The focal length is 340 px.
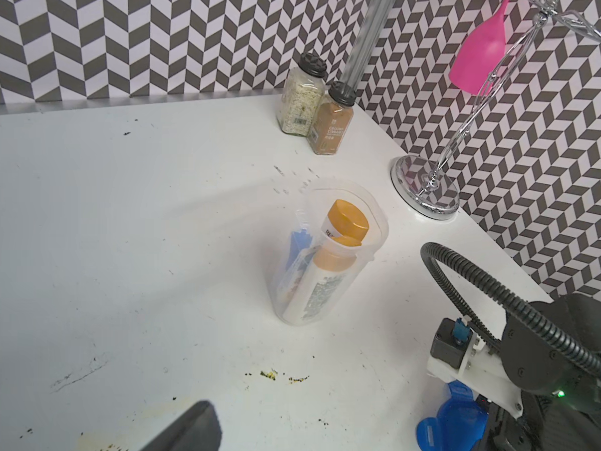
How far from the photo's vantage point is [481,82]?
1.835ft

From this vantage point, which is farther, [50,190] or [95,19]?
[95,19]

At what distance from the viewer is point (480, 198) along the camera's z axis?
2.241ft

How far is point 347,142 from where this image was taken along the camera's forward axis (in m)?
0.63

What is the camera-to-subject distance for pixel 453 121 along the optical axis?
2.232 ft

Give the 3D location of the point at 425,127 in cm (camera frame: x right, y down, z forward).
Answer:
(29.5, -21.2, 73.4)

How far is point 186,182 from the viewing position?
0.44m

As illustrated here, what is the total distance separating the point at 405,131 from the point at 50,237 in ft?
2.21

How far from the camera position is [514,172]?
24.24 inches

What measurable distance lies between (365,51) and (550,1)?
0.42 m

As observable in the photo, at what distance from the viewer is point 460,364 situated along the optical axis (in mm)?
274

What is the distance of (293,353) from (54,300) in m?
0.20

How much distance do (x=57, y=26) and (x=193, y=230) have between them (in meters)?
0.26

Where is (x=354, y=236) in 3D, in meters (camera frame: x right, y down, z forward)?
(0.053, 0.011, 0.306)

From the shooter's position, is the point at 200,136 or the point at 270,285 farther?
the point at 200,136

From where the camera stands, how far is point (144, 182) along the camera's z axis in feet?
1.39

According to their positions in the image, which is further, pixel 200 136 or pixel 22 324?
pixel 200 136

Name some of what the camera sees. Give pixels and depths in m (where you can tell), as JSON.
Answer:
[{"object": "gold cap", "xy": [346, 221], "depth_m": 0.305}, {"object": "clear cup", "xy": [325, 262]}, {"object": "blue toothbrush", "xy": [298, 247], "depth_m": 0.308}]
